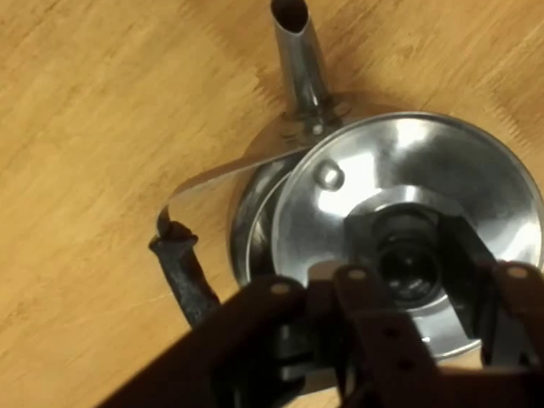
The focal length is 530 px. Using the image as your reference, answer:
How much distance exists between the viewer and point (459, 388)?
0.081 metres

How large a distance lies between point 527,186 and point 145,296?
201 millimetres

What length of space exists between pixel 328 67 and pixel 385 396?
7.64 inches

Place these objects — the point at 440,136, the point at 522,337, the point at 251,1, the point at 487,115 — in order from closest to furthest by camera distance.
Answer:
the point at 522,337, the point at 440,136, the point at 251,1, the point at 487,115

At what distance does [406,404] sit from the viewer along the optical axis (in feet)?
0.247

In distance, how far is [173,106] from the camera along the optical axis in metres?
0.253

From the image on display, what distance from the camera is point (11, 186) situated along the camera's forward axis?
0.265 metres

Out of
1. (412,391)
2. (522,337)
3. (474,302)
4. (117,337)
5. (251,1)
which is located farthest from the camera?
(117,337)

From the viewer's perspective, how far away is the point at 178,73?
24.8 centimetres

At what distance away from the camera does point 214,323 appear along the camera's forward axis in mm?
108

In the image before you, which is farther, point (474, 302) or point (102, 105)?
point (102, 105)

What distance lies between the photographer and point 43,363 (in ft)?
0.988

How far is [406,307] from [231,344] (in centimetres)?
8.8

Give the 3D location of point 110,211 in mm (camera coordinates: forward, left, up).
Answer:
(271, 80, -4)

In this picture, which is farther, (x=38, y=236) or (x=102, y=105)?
(x=38, y=236)

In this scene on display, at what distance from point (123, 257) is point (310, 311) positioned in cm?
18.1

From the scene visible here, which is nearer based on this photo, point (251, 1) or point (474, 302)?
point (474, 302)

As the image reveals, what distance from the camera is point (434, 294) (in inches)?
6.66

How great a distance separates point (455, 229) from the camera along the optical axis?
0.517 feet

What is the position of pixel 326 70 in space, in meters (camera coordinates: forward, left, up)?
(0.244, -0.026, 0.063)

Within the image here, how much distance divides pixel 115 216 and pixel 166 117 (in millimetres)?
58

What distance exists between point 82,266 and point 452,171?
0.197 metres

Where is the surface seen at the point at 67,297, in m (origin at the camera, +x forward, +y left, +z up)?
(0.287, 0.107, -0.049)
